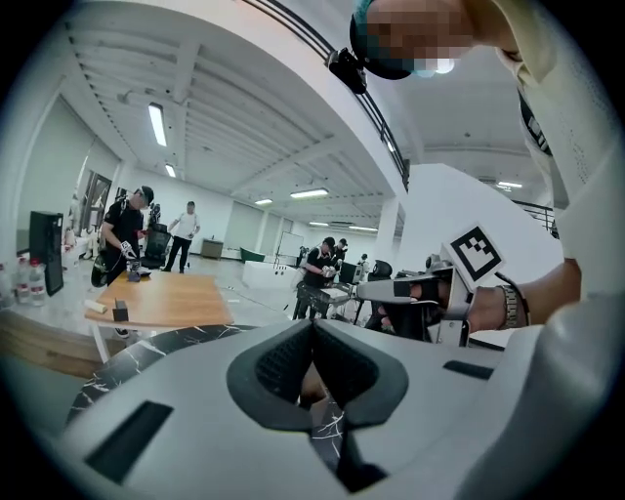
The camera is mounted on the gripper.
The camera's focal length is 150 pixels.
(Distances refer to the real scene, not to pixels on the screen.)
| Euclidean distance pixel [227, 162] to pixel [387, 130] | 3.4 m |
| farther from lens, pixel [280, 169] or pixel [260, 118] | pixel [280, 169] |
| less depth (pixel [227, 162] vs pixel [261, 155]) | pixel [261, 155] |
| pixel [387, 130] z distance from camera | 2.2 m |
| straight-line distance pixel [261, 155] to pixel [221, 132] | 0.8 m |
| spatial distance pixel [260, 118] to pixel [280, 169] | 1.2 m |
| pixel [215, 125] depth value | 1.6 m |
